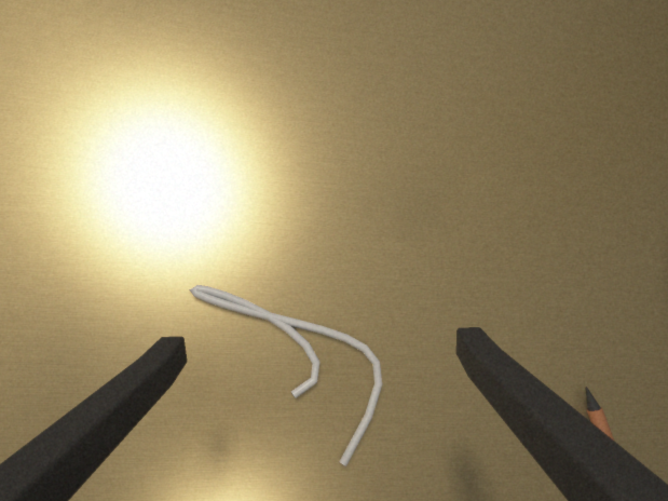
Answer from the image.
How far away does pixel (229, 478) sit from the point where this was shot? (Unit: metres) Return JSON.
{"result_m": 0.249}
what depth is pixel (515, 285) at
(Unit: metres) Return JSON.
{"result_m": 0.309}
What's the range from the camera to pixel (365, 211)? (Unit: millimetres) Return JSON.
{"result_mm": 298}
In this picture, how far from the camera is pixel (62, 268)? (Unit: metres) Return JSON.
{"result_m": 0.254}
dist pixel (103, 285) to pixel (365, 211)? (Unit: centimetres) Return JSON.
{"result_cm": 16.0}
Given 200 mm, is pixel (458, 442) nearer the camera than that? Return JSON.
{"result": false}
